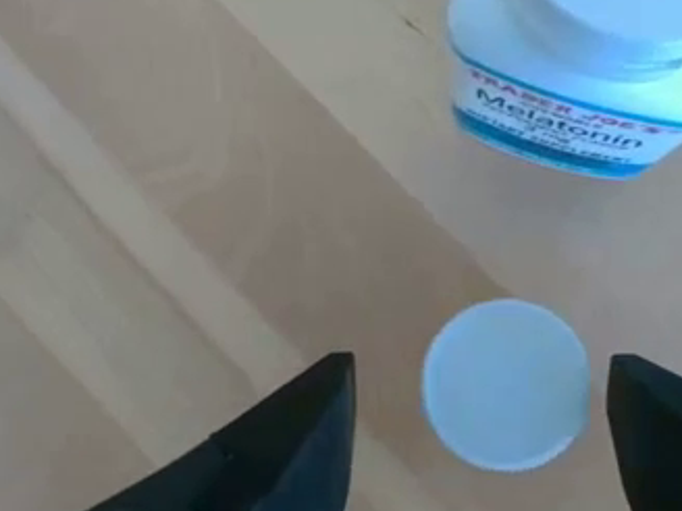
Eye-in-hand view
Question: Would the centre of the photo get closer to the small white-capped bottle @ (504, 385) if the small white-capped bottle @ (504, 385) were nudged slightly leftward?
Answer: Yes

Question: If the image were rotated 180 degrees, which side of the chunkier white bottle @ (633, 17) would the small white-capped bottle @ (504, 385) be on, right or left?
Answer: Right

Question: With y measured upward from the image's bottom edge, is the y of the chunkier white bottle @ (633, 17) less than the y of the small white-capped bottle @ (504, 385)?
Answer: No

